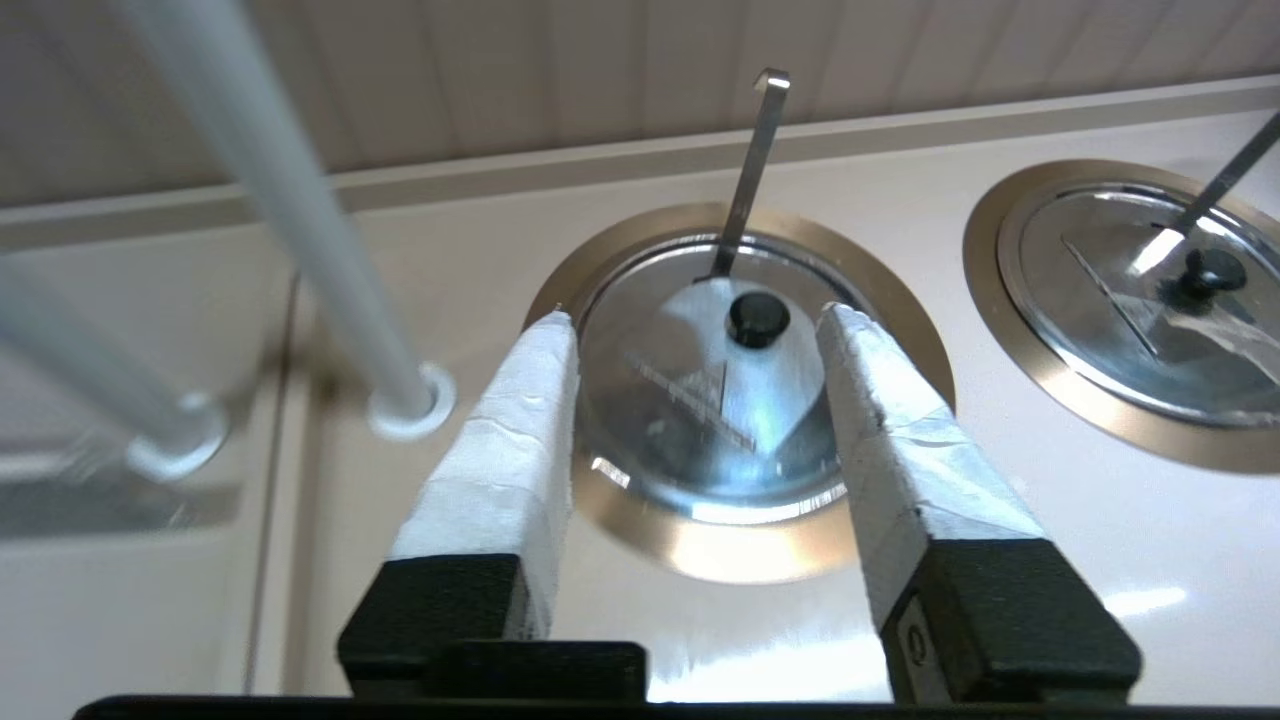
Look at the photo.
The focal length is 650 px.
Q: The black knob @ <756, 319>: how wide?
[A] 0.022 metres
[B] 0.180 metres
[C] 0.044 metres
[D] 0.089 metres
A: C
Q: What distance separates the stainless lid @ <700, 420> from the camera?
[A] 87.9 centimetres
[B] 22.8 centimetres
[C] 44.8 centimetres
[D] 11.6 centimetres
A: C
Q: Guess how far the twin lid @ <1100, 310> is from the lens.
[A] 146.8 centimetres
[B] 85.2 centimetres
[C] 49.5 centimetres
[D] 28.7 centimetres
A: C
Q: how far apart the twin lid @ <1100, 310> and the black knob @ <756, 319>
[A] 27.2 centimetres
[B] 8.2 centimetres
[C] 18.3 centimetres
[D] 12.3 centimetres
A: A
